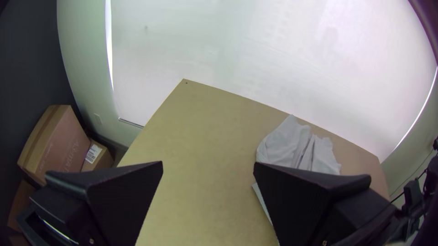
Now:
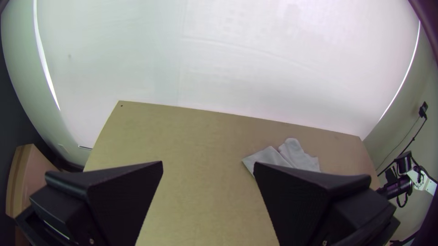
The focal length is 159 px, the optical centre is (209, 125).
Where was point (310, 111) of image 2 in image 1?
[340, 121]
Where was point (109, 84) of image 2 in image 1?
[177, 63]
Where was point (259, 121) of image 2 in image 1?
[299, 120]
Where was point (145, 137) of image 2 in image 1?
[209, 110]
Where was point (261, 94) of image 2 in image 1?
[304, 98]
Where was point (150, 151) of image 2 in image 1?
[213, 121]
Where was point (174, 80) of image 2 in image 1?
[239, 71]
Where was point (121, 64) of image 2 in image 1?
[194, 48]
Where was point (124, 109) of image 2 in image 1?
[189, 86]
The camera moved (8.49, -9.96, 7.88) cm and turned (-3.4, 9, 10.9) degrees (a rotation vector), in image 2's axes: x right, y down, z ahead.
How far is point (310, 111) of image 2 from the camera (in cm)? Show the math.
Same point in image 1: (340, 121)
Lens distortion: too large to triangulate
Estimated depth ≈ 53.6 cm
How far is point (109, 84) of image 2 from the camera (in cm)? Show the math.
Same point in image 1: (177, 63)
Lens distortion: too large to triangulate
Estimated depth ≈ 44.7 cm
